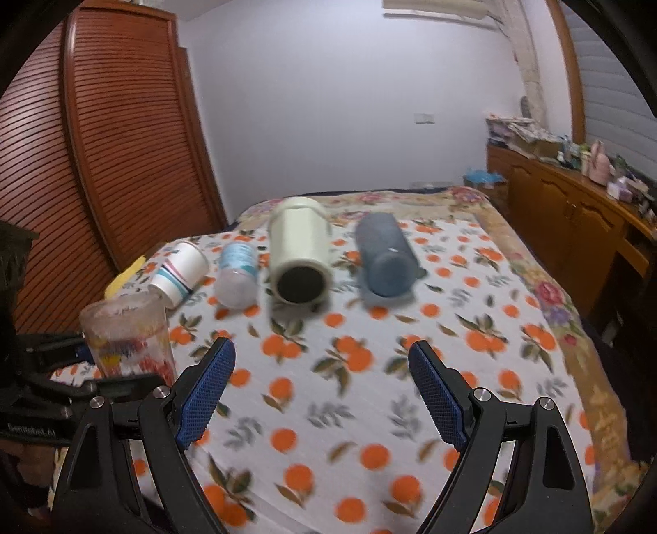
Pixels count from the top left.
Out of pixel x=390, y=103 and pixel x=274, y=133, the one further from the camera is pixel x=274, y=133.
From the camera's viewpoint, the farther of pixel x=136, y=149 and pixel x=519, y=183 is pixel x=519, y=183.
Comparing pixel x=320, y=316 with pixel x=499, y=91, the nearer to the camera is pixel x=320, y=316.
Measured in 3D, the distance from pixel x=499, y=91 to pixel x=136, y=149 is 2.6 meters.
